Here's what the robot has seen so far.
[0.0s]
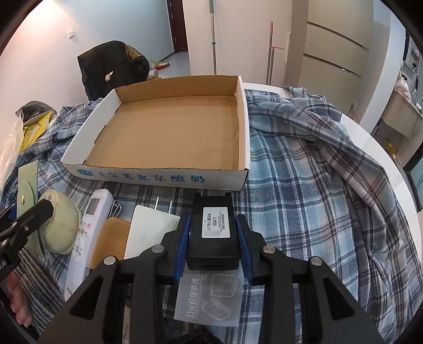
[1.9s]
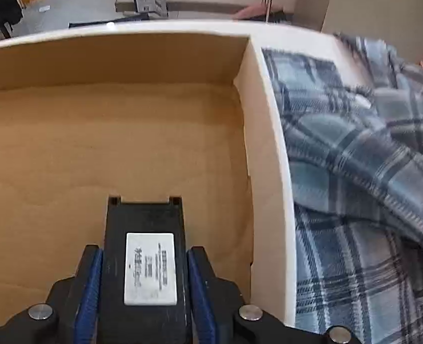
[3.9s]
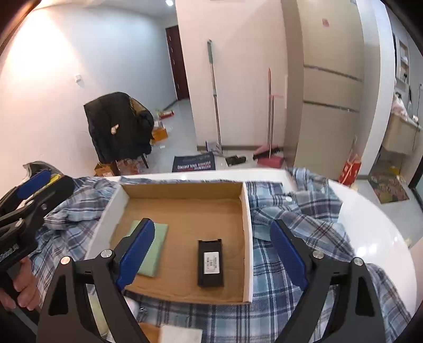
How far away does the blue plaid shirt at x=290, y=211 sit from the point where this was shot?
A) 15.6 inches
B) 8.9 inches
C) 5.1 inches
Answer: B
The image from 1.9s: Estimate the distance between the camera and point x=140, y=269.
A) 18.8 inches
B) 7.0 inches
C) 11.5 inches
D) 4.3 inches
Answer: D
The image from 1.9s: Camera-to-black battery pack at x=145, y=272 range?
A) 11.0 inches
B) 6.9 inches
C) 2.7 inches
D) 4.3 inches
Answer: D
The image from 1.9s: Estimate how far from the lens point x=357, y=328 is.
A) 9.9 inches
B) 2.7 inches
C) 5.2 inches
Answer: C
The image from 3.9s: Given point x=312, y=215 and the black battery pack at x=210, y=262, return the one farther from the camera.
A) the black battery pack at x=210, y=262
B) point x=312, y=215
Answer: B
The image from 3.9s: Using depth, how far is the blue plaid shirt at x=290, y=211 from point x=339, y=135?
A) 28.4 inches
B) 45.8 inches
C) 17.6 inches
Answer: B
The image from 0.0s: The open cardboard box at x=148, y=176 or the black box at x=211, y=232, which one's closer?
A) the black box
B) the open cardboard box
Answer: A
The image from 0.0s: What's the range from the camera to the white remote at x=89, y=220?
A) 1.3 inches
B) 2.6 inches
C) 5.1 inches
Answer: C
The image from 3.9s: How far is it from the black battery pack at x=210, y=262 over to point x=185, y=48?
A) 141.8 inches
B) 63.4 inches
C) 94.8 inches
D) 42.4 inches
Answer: B
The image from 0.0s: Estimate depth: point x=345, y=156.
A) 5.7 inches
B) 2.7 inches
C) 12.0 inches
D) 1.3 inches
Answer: A
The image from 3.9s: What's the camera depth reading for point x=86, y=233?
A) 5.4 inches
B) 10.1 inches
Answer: B
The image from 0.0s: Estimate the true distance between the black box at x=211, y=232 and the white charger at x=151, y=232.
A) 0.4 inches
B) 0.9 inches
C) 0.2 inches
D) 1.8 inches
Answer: D
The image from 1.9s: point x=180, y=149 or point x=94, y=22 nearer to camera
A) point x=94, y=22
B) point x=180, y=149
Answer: B
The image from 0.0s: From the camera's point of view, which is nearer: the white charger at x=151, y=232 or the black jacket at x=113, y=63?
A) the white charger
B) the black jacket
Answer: A
